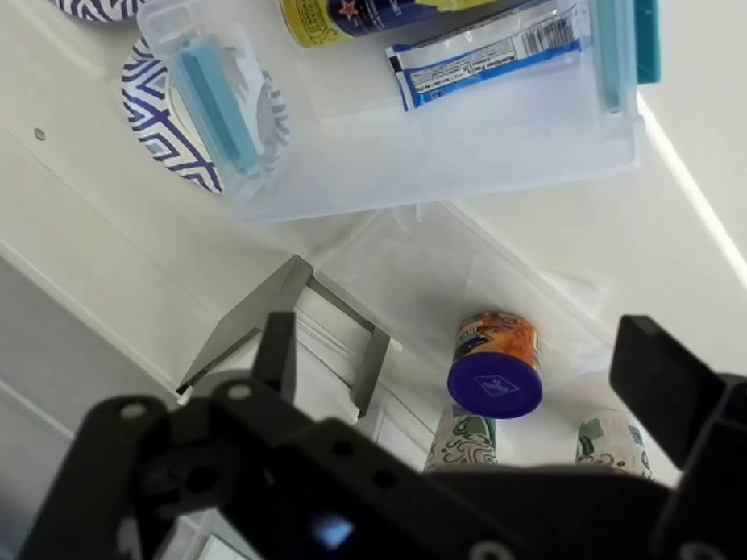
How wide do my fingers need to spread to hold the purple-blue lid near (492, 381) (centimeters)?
8.6 cm
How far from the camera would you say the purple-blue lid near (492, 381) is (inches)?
21.6 in
